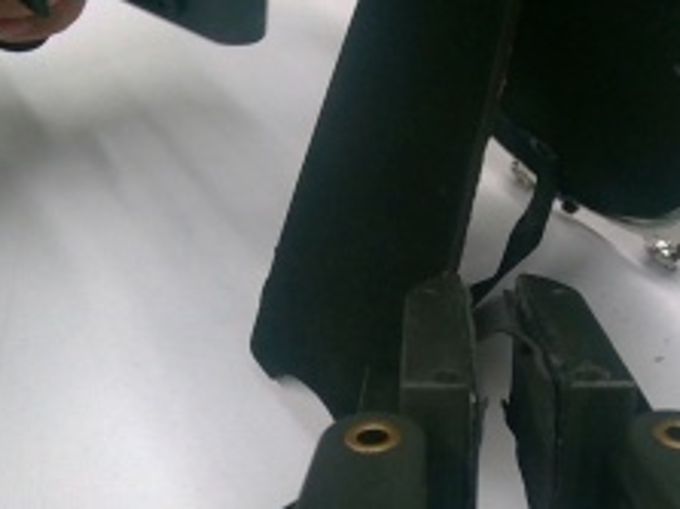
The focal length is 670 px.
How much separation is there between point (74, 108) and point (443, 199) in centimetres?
23.9

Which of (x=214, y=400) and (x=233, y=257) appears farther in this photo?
(x=233, y=257)

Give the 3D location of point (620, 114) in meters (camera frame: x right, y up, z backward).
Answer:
(0.063, 0.031, -0.143)

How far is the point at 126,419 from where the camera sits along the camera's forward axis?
20.0 cm

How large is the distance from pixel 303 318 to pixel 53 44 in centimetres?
27.2

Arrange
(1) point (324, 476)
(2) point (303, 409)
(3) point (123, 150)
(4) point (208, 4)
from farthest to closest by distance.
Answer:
1. (3) point (123, 150)
2. (2) point (303, 409)
3. (4) point (208, 4)
4. (1) point (324, 476)

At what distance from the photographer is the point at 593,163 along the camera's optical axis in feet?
0.54

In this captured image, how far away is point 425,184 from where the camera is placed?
14.2 cm

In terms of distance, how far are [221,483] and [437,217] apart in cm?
9.4

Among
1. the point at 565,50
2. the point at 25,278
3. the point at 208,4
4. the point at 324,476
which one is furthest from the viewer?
the point at 25,278

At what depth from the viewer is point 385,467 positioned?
60mm

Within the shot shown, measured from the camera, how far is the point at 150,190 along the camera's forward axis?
271 mm

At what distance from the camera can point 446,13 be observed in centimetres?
13.6

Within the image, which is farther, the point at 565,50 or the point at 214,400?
the point at 214,400

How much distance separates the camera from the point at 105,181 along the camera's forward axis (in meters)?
0.28

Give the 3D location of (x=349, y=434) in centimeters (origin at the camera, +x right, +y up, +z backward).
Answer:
(0.1, -1.8, -6.6)

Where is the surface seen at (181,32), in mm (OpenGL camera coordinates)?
(-78, 112, -353)

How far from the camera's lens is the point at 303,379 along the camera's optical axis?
0.586 ft

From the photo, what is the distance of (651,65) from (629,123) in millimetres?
19

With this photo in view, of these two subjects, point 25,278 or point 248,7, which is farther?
point 25,278

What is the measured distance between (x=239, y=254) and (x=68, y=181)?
0.10m

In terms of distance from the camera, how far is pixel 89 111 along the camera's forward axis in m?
0.32

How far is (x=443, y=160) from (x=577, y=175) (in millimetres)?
55
